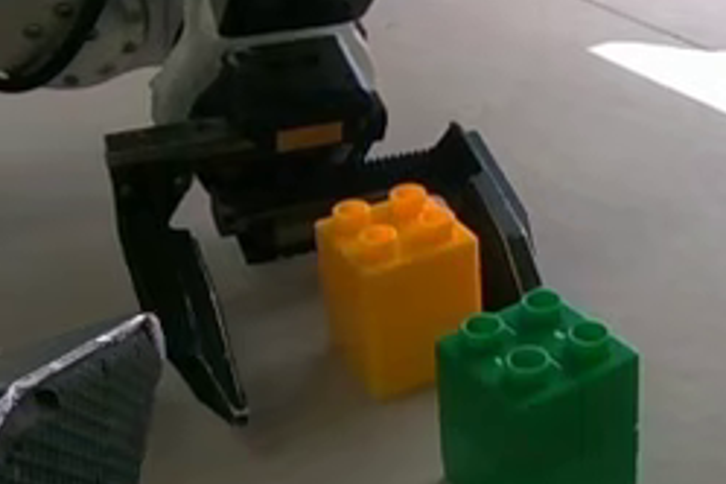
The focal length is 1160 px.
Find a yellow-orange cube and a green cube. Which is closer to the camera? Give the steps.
Yellow-orange cube: pixel (400, 263), depth ≈ 27.3 cm
Green cube: pixel (535, 380), depth ≈ 22.6 cm
Comparison: 22.6 < 27.3
Closer: green cube
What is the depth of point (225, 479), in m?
0.26
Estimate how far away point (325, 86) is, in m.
0.30
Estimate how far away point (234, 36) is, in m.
0.30
